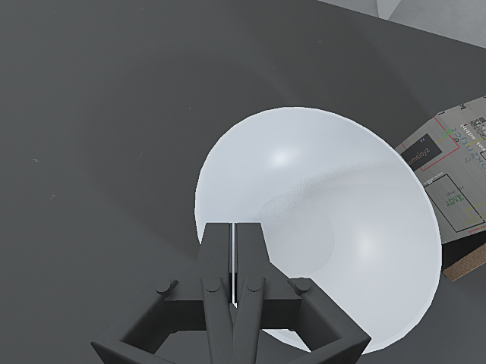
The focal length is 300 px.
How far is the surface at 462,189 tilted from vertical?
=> About 0°
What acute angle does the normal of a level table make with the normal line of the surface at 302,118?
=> About 77°
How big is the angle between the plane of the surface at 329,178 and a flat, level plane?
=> About 39°
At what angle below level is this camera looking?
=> About 61°
